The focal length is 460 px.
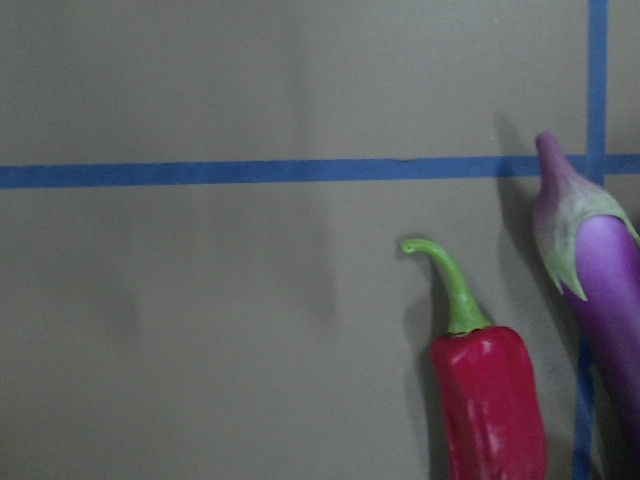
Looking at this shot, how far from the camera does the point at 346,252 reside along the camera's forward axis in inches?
8.79

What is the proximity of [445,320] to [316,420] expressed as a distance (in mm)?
81

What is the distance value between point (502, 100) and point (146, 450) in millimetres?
241

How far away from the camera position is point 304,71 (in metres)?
0.212

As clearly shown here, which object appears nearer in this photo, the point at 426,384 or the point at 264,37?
the point at 264,37

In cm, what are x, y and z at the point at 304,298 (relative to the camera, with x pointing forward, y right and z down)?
(22.4, -0.8, 2.7)

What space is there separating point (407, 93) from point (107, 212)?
150 millimetres

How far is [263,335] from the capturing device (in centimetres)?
22.5

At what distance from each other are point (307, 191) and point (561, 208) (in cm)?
11.9

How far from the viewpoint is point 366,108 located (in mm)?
218

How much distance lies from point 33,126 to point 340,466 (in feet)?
0.713

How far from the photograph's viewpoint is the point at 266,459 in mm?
232

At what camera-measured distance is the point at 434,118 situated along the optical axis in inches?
8.71

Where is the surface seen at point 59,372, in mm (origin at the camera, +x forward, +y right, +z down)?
(217, -122, 61)

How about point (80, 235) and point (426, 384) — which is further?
point (426, 384)

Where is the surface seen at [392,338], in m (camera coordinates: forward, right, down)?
(0.229, 0.036, 0.048)

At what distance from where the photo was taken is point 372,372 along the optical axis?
23.0cm

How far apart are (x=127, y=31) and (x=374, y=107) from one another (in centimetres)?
11.6

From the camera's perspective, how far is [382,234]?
22.4 cm

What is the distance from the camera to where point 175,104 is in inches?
8.27
